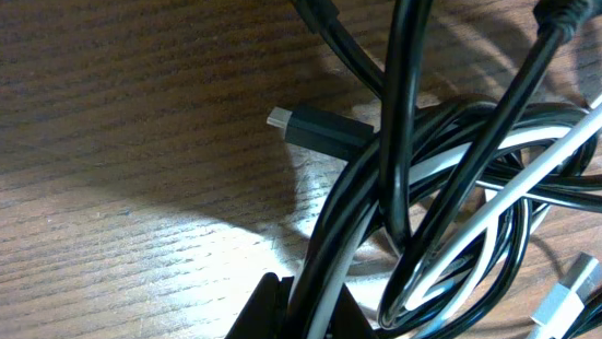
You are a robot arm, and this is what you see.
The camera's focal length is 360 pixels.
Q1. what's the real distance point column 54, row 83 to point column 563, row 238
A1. 18 centimeters

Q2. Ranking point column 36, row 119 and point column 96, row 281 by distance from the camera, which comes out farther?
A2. point column 96, row 281

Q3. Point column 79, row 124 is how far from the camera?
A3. 9 centimeters

